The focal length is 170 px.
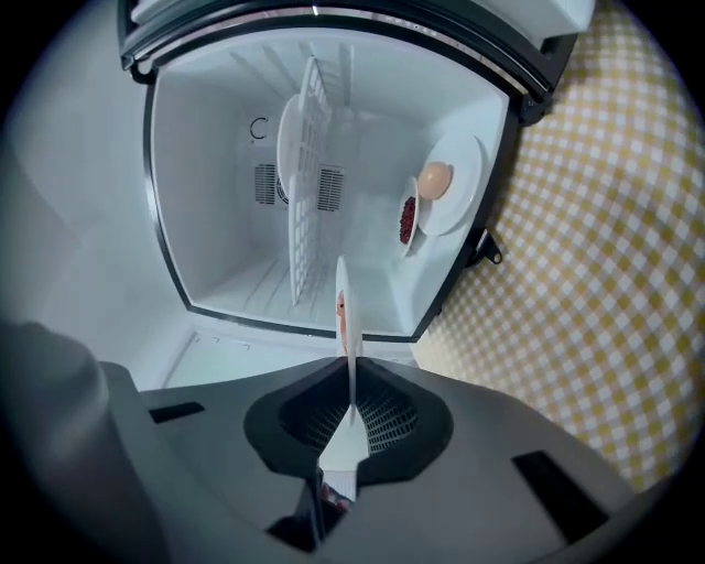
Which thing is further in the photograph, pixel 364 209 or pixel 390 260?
pixel 390 260

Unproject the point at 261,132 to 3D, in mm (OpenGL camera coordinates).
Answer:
(-190, 300, -252)

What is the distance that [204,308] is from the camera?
0.239 m

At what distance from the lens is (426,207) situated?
0.790 feet

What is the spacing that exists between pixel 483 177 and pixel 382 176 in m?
0.219

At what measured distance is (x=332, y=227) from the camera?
1.252 ft

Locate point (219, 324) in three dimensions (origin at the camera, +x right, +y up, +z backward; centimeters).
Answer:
(-137.6, -47.0, -141.2)

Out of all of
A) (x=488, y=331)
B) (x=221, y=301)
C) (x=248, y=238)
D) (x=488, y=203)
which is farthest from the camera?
(x=248, y=238)

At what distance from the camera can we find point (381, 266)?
431 mm

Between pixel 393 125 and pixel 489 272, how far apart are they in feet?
1.055

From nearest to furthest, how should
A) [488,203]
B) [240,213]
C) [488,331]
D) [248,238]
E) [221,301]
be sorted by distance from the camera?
[488,203] → [488,331] → [221,301] → [240,213] → [248,238]

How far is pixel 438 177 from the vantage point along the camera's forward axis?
7.50 inches

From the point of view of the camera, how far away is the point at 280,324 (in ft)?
0.850

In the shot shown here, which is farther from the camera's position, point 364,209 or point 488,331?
point 364,209

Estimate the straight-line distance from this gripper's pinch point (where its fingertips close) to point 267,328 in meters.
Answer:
0.218

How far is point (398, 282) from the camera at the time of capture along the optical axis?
35.6cm

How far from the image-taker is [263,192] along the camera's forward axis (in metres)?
0.323

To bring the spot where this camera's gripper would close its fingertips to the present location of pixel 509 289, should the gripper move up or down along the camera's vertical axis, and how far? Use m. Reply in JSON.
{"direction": "up", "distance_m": 0.040}

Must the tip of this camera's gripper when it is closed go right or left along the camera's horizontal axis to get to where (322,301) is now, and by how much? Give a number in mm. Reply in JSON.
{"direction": "left", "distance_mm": 53}

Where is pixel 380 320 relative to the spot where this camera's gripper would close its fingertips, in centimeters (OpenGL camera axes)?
(5.6, -2.4, -19.5)

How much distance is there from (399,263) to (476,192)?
0.226 metres

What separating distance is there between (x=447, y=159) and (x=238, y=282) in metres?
0.424

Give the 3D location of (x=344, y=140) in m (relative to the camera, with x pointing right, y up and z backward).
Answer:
(-0.020, 0.275, -0.277)

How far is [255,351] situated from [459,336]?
63.19 inches

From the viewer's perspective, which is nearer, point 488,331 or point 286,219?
point 488,331

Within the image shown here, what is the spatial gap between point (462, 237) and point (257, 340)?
171.3 centimetres

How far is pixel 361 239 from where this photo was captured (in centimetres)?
40.1
